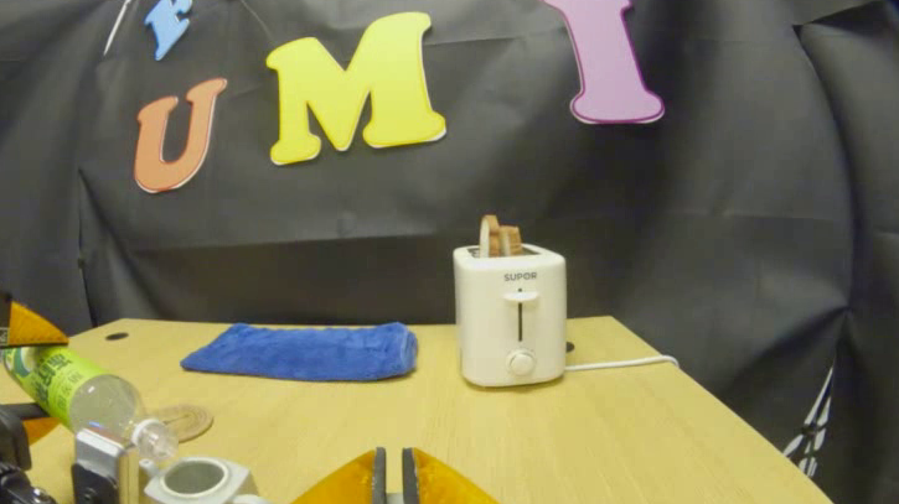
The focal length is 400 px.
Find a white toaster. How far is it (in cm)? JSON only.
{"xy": [510, 313], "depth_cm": 41.2}
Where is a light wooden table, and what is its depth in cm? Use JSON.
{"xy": [595, 467], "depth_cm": 25.2}
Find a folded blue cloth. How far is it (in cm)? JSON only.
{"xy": [301, 351], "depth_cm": 55.8}
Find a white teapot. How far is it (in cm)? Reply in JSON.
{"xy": [208, 494], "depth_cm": 17.2}
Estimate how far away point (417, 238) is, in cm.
66.6
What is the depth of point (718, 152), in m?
0.449
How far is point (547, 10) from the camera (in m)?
0.501
